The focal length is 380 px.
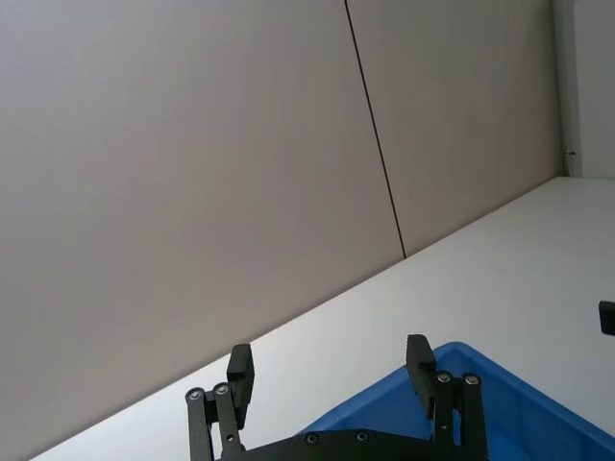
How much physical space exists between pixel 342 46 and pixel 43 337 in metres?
0.530

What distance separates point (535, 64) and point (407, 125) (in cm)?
31.4

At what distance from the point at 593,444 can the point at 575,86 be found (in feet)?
2.260

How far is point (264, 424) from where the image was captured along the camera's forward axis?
1.296ft

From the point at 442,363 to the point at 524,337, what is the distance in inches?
5.97

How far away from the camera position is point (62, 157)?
410 mm

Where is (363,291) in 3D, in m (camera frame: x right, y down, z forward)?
(0.085, 0.104, 0.588)

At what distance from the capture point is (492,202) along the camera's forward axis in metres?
0.735

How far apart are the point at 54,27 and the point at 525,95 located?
748 millimetres

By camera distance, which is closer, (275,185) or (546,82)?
(275,185)

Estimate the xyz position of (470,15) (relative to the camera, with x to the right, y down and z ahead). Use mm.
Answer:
(268, -347, 623)

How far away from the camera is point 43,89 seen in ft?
1.297

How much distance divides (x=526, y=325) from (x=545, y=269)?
131mm

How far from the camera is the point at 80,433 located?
0.456 m

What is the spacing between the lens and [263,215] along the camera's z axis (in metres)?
0.527

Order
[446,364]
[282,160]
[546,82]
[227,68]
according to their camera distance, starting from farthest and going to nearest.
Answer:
[546,82]
[282,160]
[227,68]
[446,364]

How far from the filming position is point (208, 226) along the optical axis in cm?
49.3

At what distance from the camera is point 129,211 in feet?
1.465

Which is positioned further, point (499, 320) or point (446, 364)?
point (499, 320)

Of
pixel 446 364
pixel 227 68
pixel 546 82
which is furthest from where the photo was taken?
pixel 546 82

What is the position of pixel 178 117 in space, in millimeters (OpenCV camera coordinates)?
(-159, -130, 460)

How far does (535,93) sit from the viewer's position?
2.367 feet
